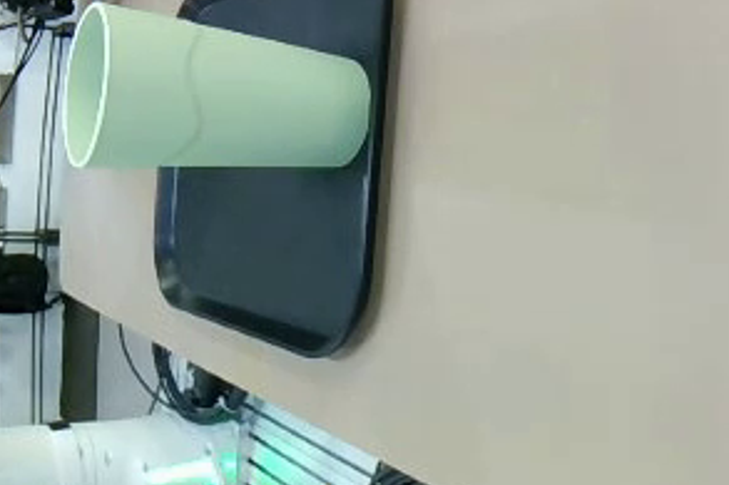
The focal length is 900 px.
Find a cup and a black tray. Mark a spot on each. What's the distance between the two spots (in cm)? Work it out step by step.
Cup: at (165, 90), depth ≈ 42.1 cm
Black tray: at (264, 247), depth ≈ 61.4 cm
Gap in the image plane ≈ 6.4 cm
Depth gap = 61.4 − 42.1 = 19.3 cm
Total distance = √(gap in the image plane² + depth gap²) = √(6.4² + 19.3²) = 20.3 cm
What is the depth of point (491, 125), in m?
0.422
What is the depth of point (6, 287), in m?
3.915
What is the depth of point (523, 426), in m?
0.409
